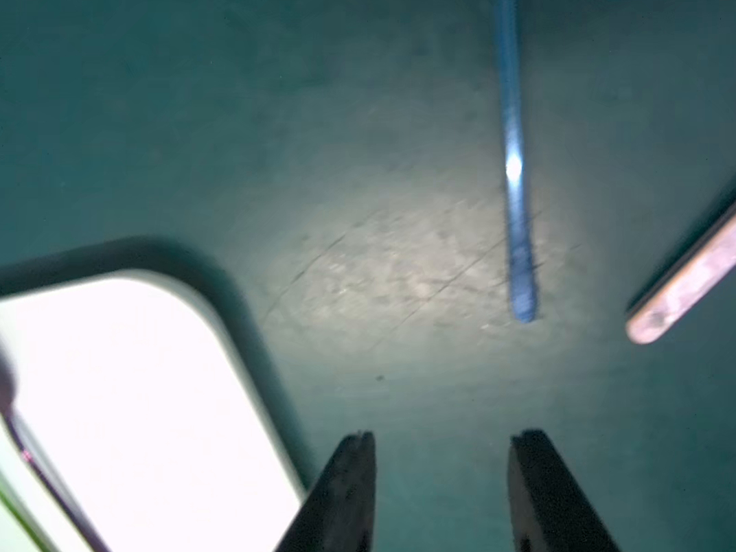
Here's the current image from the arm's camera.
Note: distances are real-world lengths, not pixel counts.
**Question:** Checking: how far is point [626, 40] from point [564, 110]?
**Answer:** 0.03m

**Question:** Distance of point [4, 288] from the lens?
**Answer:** 0.24m

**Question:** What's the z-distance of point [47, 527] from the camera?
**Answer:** 0.32m

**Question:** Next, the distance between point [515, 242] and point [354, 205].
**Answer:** 0.06m

